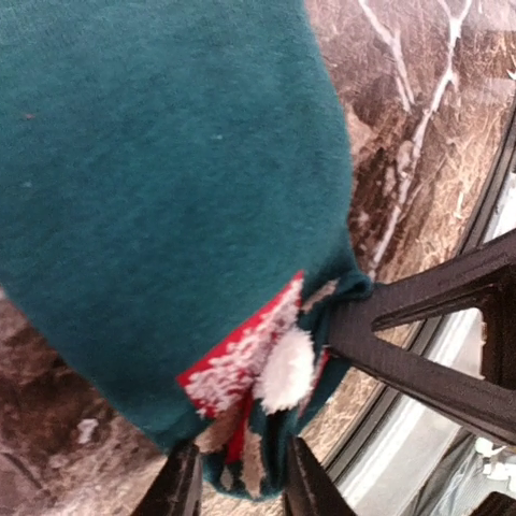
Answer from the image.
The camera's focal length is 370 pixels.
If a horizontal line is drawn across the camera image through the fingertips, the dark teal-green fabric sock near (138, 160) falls above it.
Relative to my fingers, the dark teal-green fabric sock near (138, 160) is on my left.
